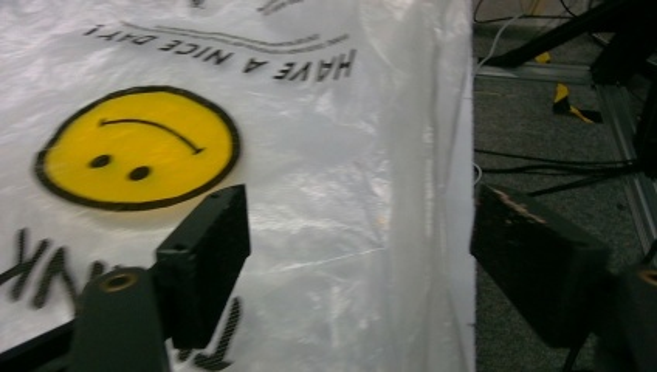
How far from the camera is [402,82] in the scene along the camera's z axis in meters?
0.203

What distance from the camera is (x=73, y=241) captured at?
0.501 feet

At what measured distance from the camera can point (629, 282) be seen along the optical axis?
0.198 feet

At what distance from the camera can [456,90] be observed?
0.653 feet

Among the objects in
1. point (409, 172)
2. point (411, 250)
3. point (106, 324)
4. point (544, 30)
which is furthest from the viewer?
point (544, 30)

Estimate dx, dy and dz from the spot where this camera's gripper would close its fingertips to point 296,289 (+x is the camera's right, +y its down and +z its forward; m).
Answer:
(-0.021, 0.035, 0.023)

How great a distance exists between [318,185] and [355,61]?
0.319 feet

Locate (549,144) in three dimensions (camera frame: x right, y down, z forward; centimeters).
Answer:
(65.5, -12.1, 99.0)

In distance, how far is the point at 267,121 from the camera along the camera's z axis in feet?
0.624

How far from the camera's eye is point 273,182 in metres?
0.166

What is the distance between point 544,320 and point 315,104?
0.511ft

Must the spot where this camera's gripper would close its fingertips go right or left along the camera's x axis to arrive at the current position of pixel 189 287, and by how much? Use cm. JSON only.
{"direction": "left", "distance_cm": 3.7}

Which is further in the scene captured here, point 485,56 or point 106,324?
point 485,56

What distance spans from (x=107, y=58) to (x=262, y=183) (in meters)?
0.163

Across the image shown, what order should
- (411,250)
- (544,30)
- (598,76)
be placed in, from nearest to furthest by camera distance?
(411,250) → (598,76) → (544,30)

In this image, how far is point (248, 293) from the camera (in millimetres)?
136

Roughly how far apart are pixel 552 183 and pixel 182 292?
1.070 m

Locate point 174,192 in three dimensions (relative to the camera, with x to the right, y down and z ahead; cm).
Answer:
(-7.6, 0.3, 16.6)

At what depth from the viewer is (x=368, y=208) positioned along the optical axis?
0.154 metres

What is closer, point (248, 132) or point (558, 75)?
point (248, 132)

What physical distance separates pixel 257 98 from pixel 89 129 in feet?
0.325

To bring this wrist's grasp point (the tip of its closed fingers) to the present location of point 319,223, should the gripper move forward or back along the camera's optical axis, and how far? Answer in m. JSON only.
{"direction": "forward", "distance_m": 0.038}

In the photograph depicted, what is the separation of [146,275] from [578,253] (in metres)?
0.083

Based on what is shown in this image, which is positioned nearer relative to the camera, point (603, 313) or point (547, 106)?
point (603, 313)

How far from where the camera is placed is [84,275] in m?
0.144

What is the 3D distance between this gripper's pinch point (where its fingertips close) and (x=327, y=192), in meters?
0.049

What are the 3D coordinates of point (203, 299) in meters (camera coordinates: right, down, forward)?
(-0.026, 0.024, 0.071)
